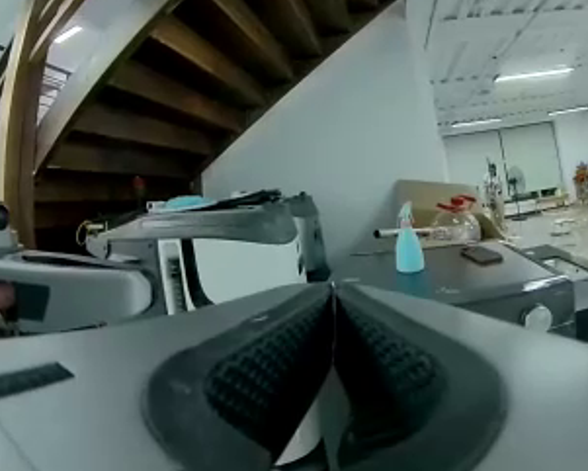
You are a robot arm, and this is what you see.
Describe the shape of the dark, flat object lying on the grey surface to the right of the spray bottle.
It is a flat rectangle.

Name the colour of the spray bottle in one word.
Blue

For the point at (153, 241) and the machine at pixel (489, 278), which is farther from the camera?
the point at (153, 241)

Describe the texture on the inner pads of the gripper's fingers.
The pads are covered in a grid of small raised bumps.

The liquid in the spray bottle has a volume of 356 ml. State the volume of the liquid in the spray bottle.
356 ml

